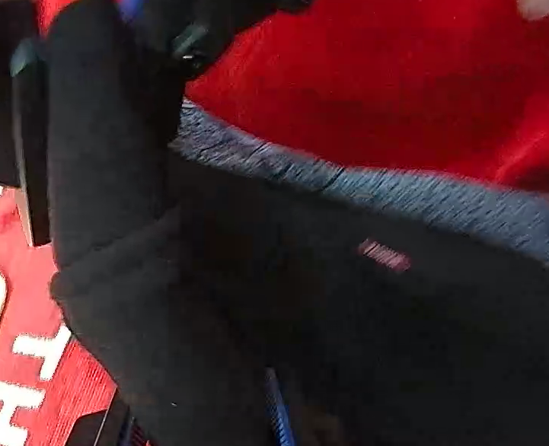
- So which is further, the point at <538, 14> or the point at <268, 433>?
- The point at <538, 14>
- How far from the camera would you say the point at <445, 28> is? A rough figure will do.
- 0.19 meters
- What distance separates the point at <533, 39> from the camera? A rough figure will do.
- 0.18 meters
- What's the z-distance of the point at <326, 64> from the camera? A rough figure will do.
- 0.21 meters
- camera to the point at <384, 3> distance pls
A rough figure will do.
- 0.19 meters
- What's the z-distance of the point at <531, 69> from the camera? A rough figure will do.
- 0.19 meters
